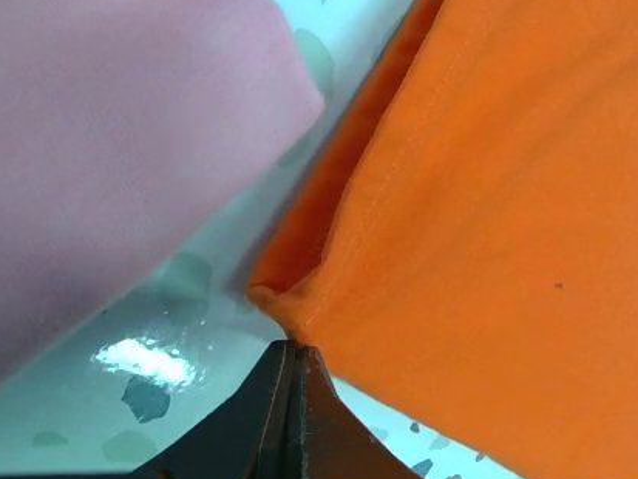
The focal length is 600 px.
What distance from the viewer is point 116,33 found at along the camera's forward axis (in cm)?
7.5

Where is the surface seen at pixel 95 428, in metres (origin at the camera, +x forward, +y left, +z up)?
(0.154, 0.058, -0.049)

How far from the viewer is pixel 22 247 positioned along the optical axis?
74 millimetres

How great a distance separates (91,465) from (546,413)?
202 mm

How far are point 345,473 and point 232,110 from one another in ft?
0.167

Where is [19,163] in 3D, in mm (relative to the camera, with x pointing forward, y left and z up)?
(72, 36, 9)

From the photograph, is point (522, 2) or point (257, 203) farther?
point (522, 2)

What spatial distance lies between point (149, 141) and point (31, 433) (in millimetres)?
101

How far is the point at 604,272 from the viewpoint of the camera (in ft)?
0.878

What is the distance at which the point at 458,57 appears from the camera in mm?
179

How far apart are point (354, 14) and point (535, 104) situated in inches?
3.17

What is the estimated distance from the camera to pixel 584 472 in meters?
0.310

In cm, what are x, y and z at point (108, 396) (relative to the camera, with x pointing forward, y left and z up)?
(15.4, 5.4, -4.0)

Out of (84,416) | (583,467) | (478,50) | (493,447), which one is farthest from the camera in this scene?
(583,467)

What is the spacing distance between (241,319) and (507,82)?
11.5cm

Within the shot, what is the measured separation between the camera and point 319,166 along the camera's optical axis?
168 mm

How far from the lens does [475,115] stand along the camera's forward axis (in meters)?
0.194

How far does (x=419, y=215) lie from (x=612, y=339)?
0.157m

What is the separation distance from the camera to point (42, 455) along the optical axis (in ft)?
0.486

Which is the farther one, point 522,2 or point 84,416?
point 522,2

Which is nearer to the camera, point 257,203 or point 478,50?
point 257,203

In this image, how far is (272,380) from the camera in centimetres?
11.4

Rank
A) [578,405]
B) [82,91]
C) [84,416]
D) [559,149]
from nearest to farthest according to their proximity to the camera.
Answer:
[82,91] < [84,416] < [559,149] < [578,405]
